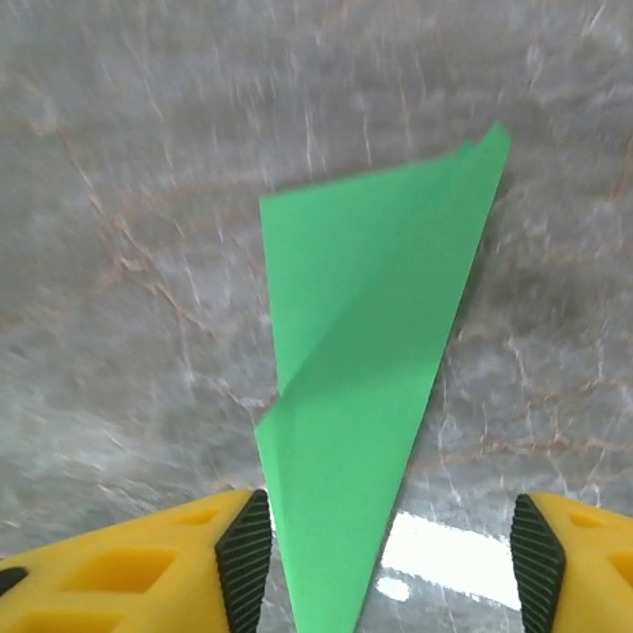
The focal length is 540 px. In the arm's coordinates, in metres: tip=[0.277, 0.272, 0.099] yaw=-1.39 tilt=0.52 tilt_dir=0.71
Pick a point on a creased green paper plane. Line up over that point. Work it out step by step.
Creased green paper plane: at (371, 253)
Going straight down, the gripper lands at: (463, 417)
Offset right in the picture ~ -0.031 m
Offset up in the picture ~ 0.055 m
Picture right, in the arm's axes = (cos(yaw), sin(yaw)) = (cos(-1.39), sin(-1.39)) = (0.180, -0.984)
Picture up, in the arm's axes = (-sin(yaw), cos(yaw)) = (0.984, 0.180)
Move = offset right * picture right + offset up * picture up = -0.031 * (0.180, -0.984) + 0.055 * (0.984, 0.180) = (0.049, 0.040) m
Goal = tip + move = (0.277, 0.272) + (0.049, 0.040) = (0.326, 0.312) m
Length of the move = sqrt(0.049**2 + 0.040**2) = 0.063 m
Lined up already (within 0.02 m)? 0.063 >= 0.02, so no
